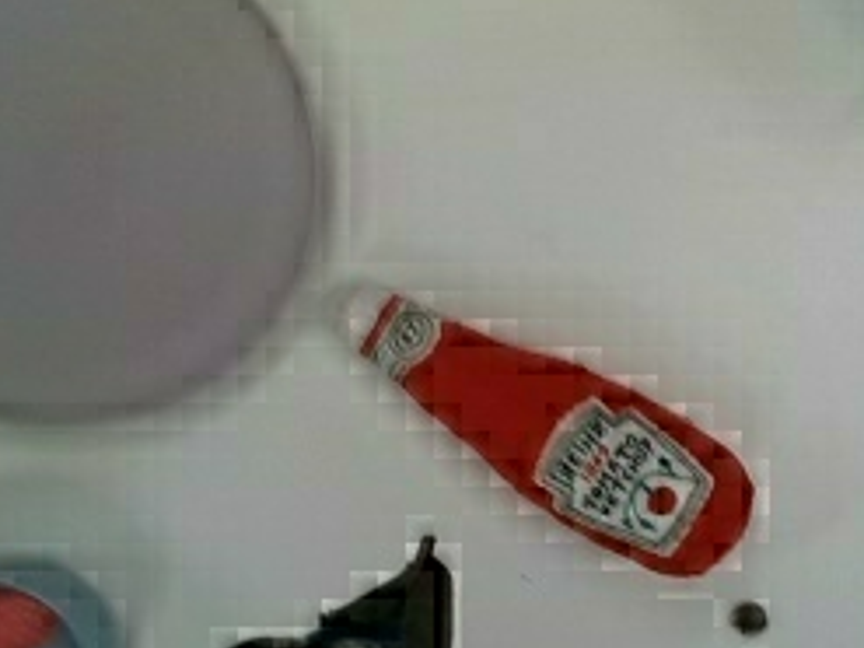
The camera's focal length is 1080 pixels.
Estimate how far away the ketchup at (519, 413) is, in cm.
50.6
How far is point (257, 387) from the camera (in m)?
0.521
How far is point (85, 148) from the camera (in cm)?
46.3
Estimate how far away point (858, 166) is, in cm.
52.5
